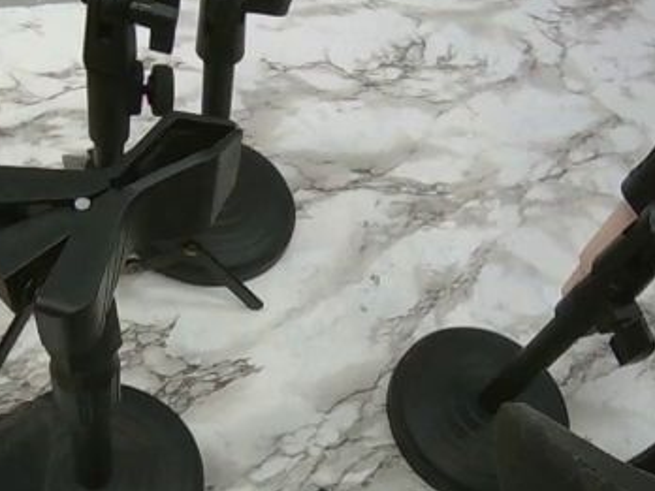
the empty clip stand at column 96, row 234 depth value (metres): 0.187
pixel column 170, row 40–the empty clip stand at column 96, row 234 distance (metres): 0.136
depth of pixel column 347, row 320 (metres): 0.460
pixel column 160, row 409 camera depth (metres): 0.384
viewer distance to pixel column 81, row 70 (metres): 0.532
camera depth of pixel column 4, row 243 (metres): 0.182
